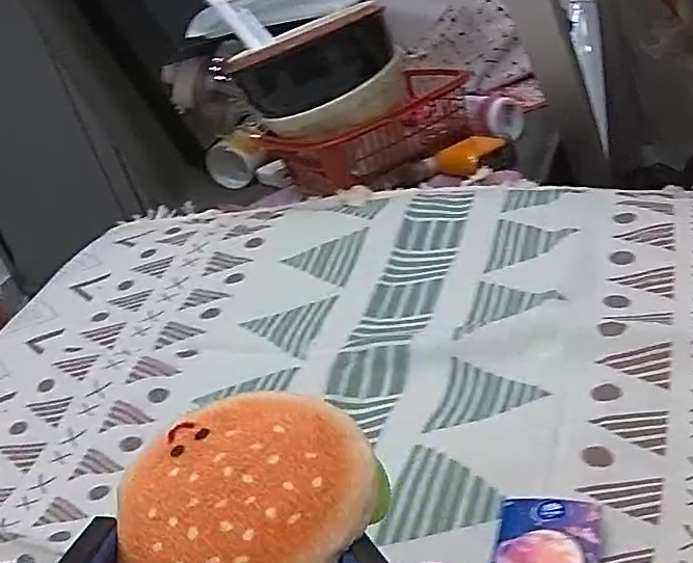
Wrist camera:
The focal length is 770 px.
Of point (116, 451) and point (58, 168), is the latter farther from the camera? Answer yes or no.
Yes.
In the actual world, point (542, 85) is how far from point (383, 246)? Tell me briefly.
The real-world distance between point (542, 85) and point (383, 246) is approximately 9.4 in.
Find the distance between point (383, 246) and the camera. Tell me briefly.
Point (383, 246) appears at a camera distance of 24.5 in.
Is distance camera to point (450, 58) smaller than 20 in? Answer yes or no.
No.
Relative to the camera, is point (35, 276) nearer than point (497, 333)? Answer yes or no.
No.
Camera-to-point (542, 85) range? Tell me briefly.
The camera is separated from point (542, 85) by 27.8 in.
